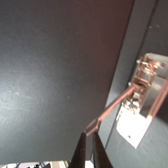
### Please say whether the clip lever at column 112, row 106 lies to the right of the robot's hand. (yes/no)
Yes

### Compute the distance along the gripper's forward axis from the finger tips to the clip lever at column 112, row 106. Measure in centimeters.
The clip lever at column 112, row 106 is 2.9 cm ahead.

